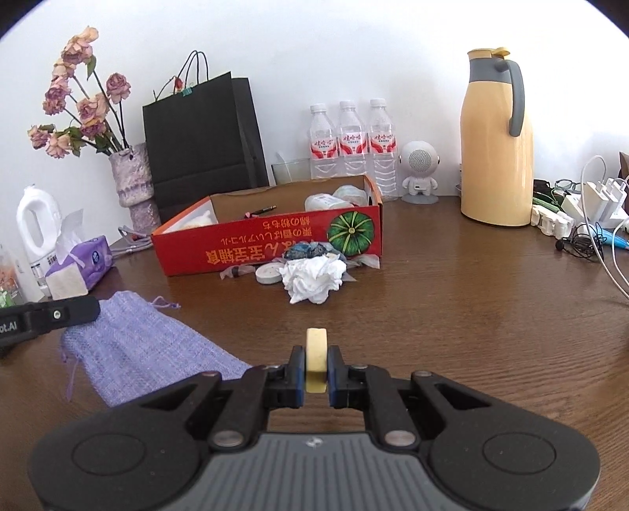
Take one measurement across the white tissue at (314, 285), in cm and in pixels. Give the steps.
Physical span ≈ 4.7 cm
Edges: (310, 258), (317, 303)
Span in pixels = √((317 - 310)² + (303 - 258)²) = 46 px
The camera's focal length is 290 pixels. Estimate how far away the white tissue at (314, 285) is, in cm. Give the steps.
Depth = focal length · physical span / span in pixels = 290 · 4.7 / 46 = 29.6 cm
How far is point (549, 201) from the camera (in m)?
0.458
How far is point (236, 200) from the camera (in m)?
0.566
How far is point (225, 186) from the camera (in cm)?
56.7
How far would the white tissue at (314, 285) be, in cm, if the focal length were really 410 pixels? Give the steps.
Depth = focal length · physical span / span in pixels = 410 · 4.7 / 46 = 41.9 cm
